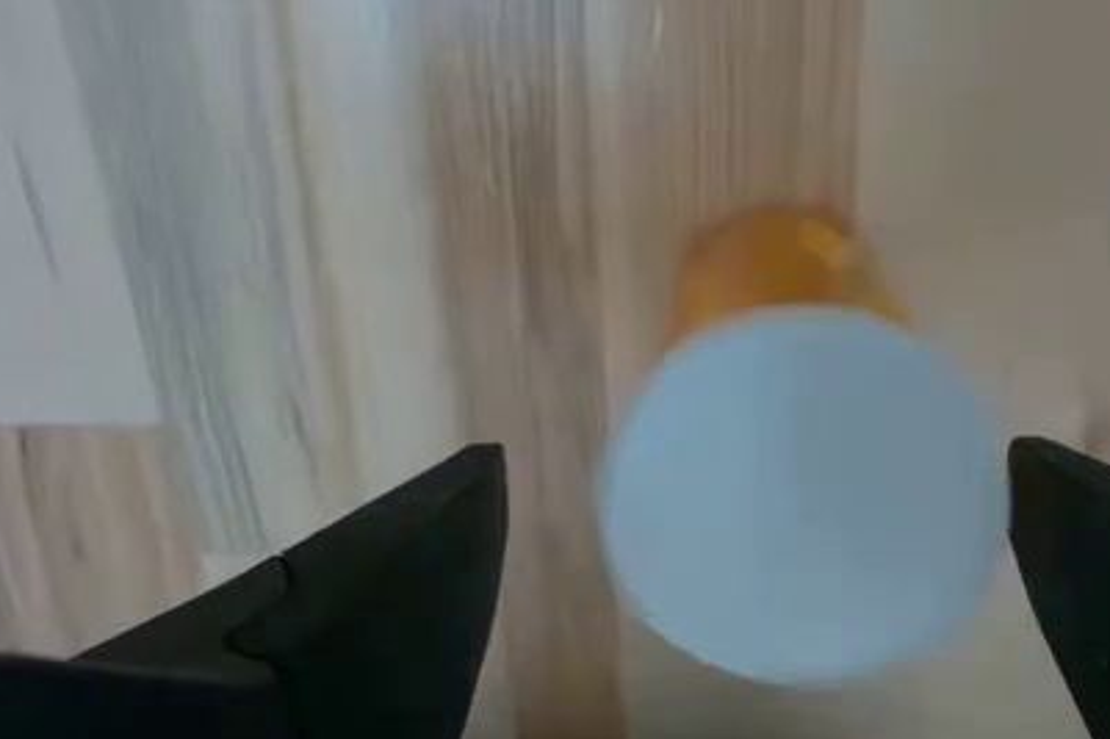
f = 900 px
Query: Can you estimate how wide the white round cap at <804, 507> actually is?
Result: 4.3 cm
